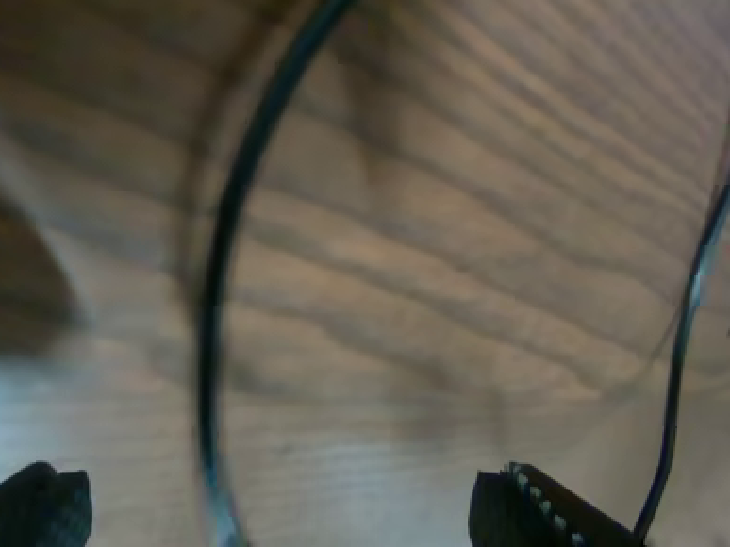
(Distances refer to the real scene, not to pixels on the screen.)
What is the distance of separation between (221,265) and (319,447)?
0.224 feet

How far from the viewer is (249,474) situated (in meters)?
0.150

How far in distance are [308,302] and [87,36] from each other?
2.84 inches

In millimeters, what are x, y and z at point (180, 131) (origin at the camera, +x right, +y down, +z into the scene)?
(-31, -24, 101)

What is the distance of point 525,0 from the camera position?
0.141 meters

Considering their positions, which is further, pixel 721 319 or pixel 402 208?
pixel 721 319

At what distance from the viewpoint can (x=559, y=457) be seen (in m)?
0.272

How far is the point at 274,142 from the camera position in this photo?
0.374 ft

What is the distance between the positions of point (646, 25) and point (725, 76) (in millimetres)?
57

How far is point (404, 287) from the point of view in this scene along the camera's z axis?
0.157 metres

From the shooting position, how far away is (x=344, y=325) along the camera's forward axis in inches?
5.84

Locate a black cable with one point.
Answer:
(208, 321)

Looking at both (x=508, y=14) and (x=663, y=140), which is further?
(x=663, y=140)

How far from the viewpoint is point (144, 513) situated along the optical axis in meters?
0.133

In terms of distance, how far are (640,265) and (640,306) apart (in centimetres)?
2.4

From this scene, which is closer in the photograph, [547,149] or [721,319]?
[547,149]

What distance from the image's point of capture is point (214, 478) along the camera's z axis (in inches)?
5.61

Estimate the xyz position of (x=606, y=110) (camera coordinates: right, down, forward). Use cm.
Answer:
(6.5, -4.5, 17.9)
